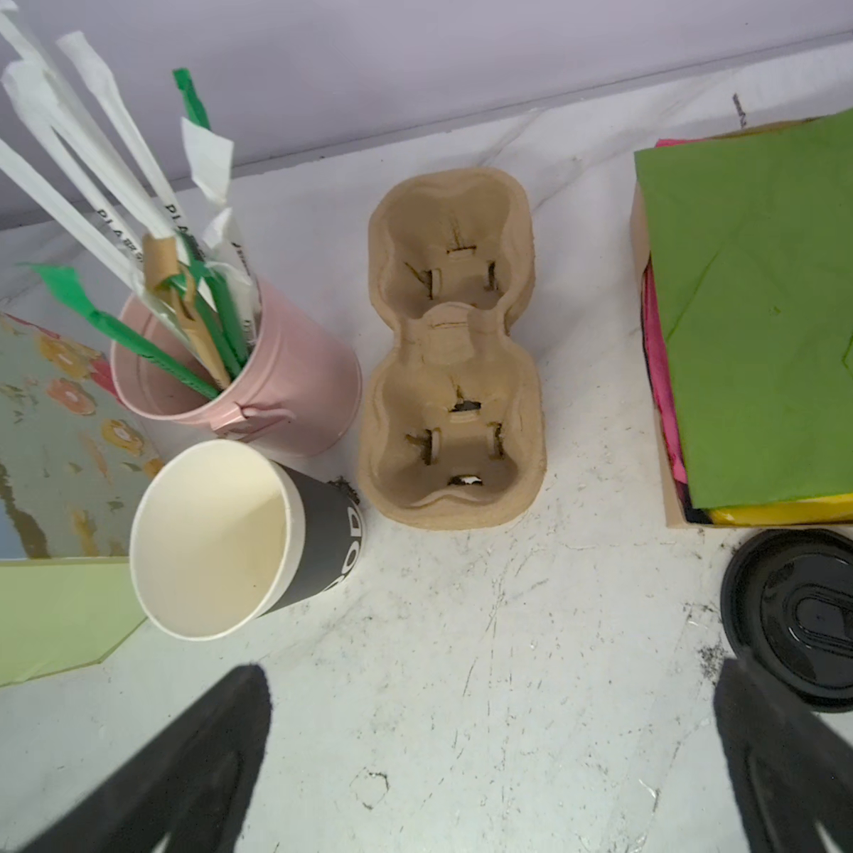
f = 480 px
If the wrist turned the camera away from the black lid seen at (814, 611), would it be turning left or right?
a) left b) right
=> a)
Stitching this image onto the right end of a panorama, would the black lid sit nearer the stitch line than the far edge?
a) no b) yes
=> a)
